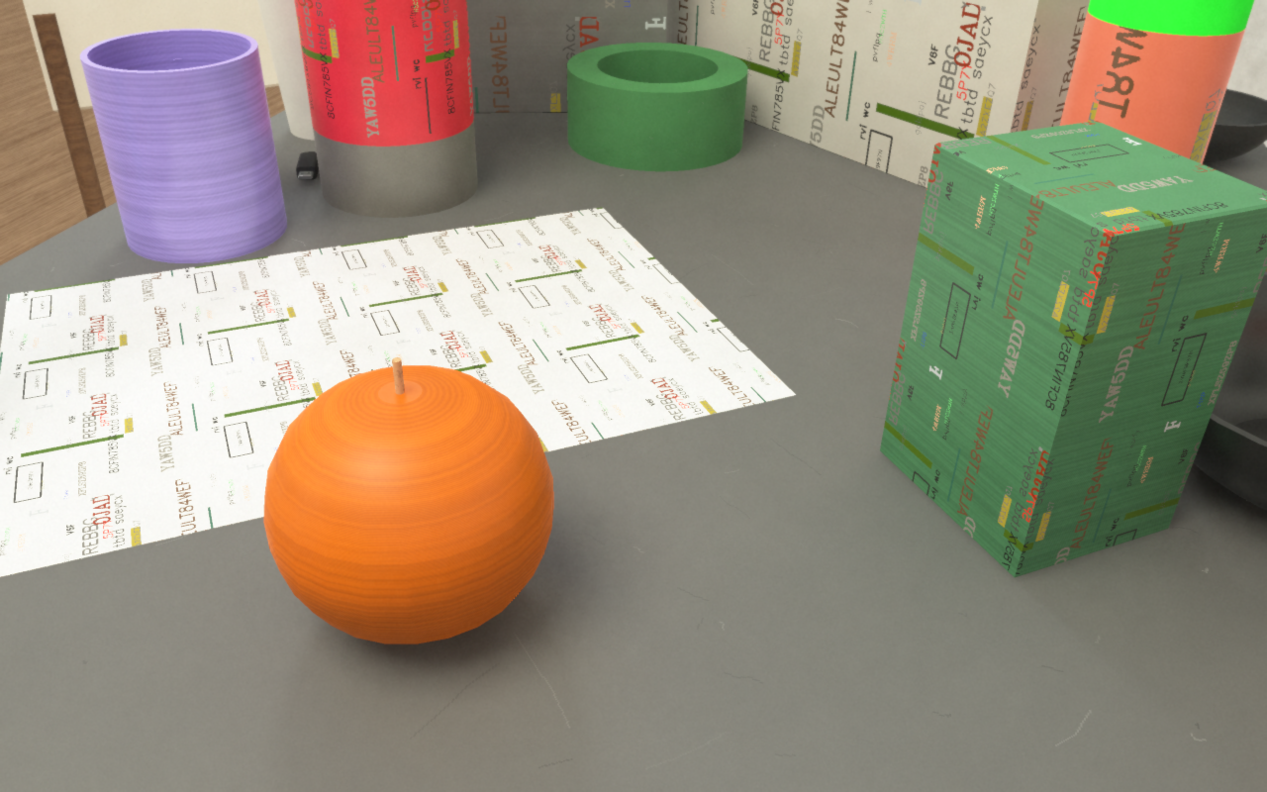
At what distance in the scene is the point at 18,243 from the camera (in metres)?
2.729

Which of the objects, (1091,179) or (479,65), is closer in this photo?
(1091,179)

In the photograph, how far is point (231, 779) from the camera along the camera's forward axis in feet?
0.892

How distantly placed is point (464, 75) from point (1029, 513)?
1.252ft

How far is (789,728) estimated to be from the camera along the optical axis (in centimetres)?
29.0

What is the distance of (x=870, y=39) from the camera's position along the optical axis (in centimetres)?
62.6

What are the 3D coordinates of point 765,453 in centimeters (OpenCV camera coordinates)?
(5.0, 2.2, 39.8)

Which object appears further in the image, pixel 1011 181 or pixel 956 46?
pixel 956 46

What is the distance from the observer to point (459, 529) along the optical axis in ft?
0.897

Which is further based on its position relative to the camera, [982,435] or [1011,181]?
[982,435]

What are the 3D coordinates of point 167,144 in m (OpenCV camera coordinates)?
(-0.216, -0.117, 0.491)

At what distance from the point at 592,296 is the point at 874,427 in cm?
15.5

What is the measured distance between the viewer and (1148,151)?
332 mm

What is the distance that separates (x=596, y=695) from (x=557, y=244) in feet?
0.994

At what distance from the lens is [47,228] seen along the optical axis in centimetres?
281.0

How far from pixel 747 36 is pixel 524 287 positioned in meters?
0.297

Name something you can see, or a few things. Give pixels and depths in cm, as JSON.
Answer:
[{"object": "plug", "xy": [307, 165], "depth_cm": 61.6}]

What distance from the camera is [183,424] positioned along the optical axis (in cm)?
40.6
